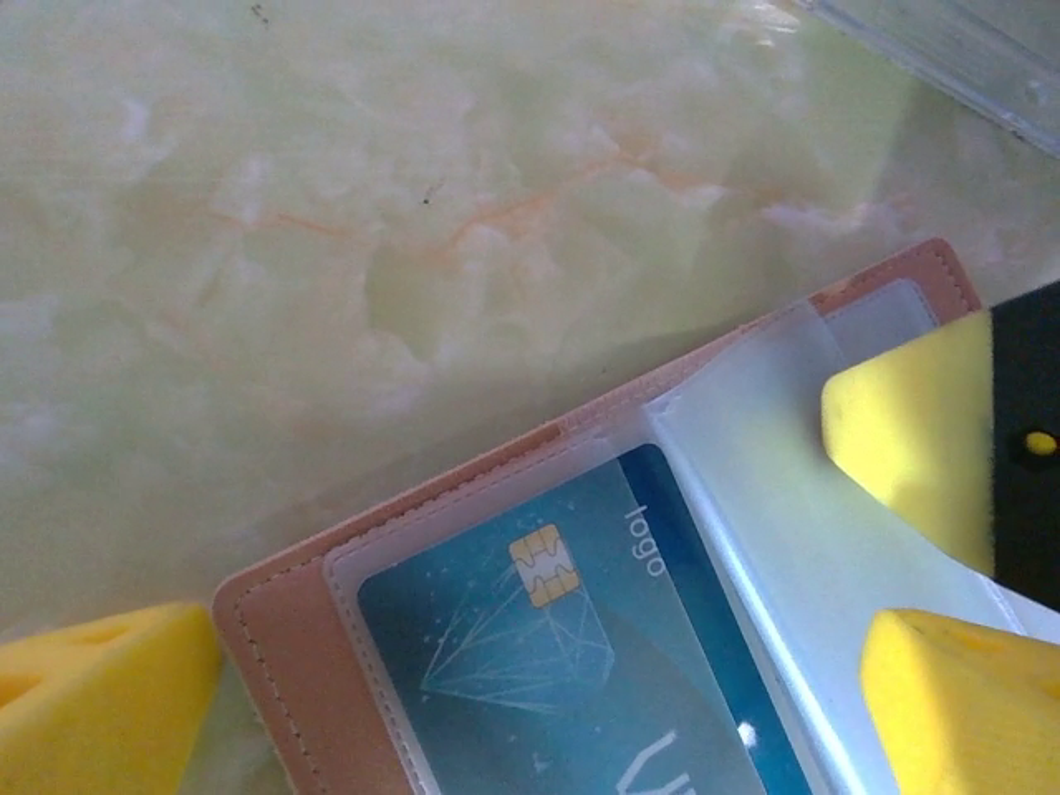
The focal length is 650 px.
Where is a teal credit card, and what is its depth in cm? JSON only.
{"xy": [560, 646], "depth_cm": 10.7}
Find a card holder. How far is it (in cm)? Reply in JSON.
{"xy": [726, 413], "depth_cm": 12.2}
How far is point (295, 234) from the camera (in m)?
0.108
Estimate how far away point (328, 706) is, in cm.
9.7
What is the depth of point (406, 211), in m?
0.114
